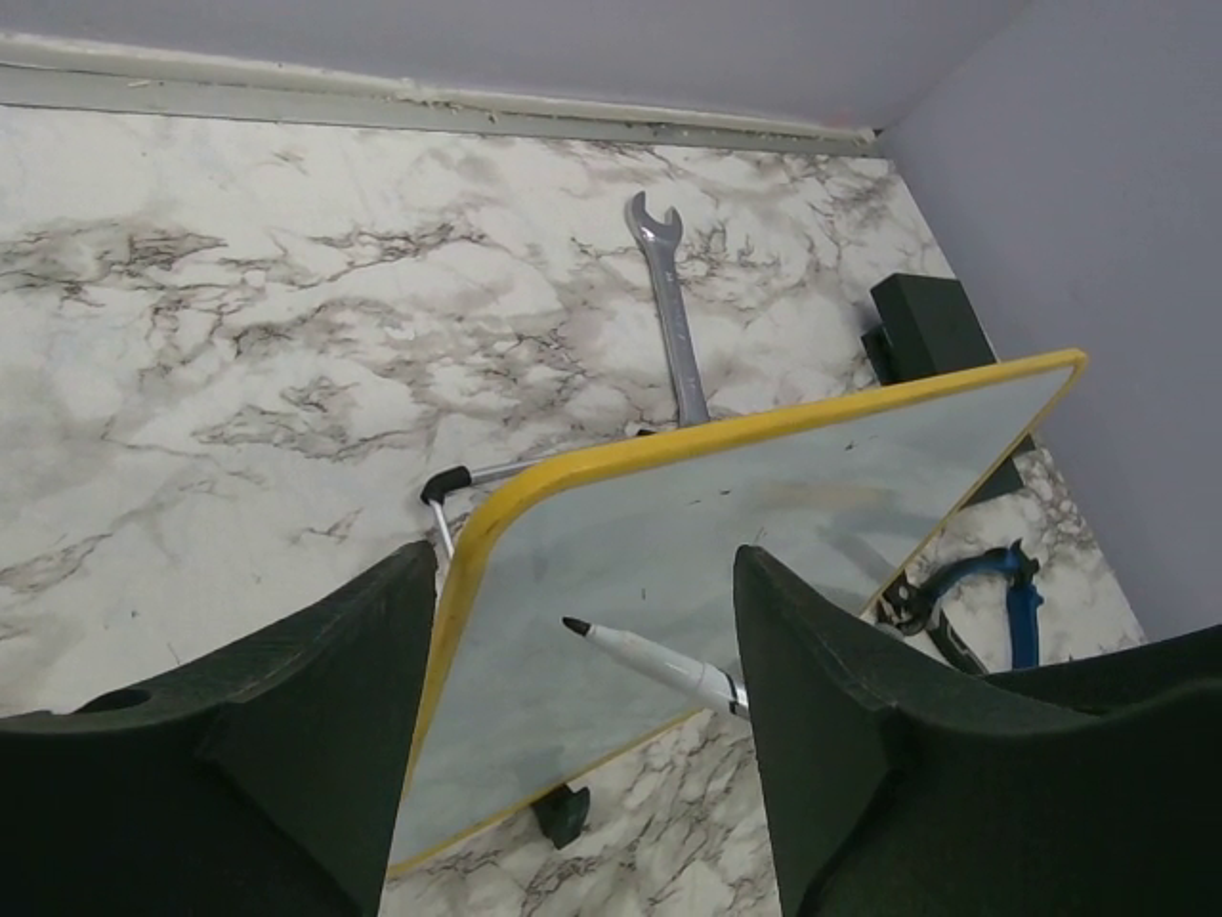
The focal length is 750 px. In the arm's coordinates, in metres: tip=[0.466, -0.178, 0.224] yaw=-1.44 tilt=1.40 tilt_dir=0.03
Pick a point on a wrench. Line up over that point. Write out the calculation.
Wrench: at (655, 237)
Where the gripper would land: (521, 602)
Gap right in the image ≈ 0.150 m
Gap up in the image ≈ 0.325 m
Image right, in the arm's axes = (cos(yaw), sin(yaw)) = (cos(-1.44), sin(-1.44)) = (0.130, -0.991)
Image up, in the arm's axes = (-sin(yaw), cos(yaw)) = (0.991, 0.130)
Move = gap right * image right + gap up * image up = 0.150 * (0.130, -0.991) + 0.325 * (0.991, 0.130) = (0.342, -0.106) m
New position = tip + move = (0.466, -0.178) + (0.342, -0.106) = (0.808, -0.284) m
Length of the move = sqrt(0.342^2 + (-0.106)^2) = 0.358 m
Lined up to begin with (within 0.02 m)? 0.358 >= 0.02, so no
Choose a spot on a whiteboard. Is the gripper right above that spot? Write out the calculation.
Whiteboard: at (842, 491)
Where the gripper would land: (521, 602)
Gap right in the image ≈ 0.117 m
Gap up in the image ≈ 0.058 m
Image right, in the arm's axes = (cos(yaw), sin(yaw)) = (cos(-1.44), sin(-1.44)) = (0.130, -0.991)
Image up, in the arm's axes = (-sin(yaw), cos(yaw)) = (0.991, 0.130)
Move = gap right * image right + gap up * image up = 0.117 * (0.130, -0.991) + 0.058 * (0.991, 0.130) = (0.073, -0.108) m
New position = tip + move = (0.466, -0.178) + (0.073, -0.108) = (0.539, -0.286) m
Length of the move = sqrt(0.073^2 + (-0.108)^2) = 0.130 m
Lined up (within 0.02 m)? 0.130 >= 0.02, so no
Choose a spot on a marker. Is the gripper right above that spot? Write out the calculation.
Marker: at (646, 658)
Where the gripper would land: (521, 602)
Gap right in the image ≈ 0.032 m
Gap up in the image ≈ -0.009 m
Image right, in the arm's axes = (cos(yaw), sin(yaw)) = (cos(-1.44), sin(-1.44)) = (0.130, -0.991)
Image up, in the arm's axes = (-sin(yaw), cos(yaw)) = (0.991, 0.130)
Move = gap right * image right + gap up * image up = 0.032 * (0.130, -0.991) + (-0.009) * (0.991, 0.130) = (-0.005, -0.033) m
New position = tip + move = (0.466, -0.178) + (-0.005, -0.033) = (0.461, -0.211) m
Length of the move = sqrt((-0.005)^2 + (-0.033)^2) = 0.033 m
Lined up (within 0.02 m)? 0.033 >= 0.02, so no
